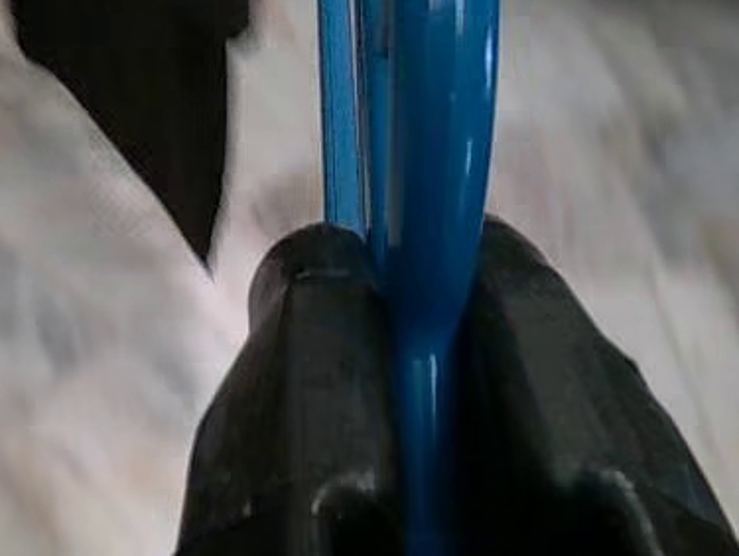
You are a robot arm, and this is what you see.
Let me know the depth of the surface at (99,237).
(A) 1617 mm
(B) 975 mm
B
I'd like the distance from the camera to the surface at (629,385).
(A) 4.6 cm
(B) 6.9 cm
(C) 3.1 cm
B
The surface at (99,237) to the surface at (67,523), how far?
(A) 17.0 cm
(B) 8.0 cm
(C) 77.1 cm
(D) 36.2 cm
D
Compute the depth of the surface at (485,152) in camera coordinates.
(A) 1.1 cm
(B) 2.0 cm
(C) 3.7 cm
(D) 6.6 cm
D
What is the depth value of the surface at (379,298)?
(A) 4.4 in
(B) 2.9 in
B
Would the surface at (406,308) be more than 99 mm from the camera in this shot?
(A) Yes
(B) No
B
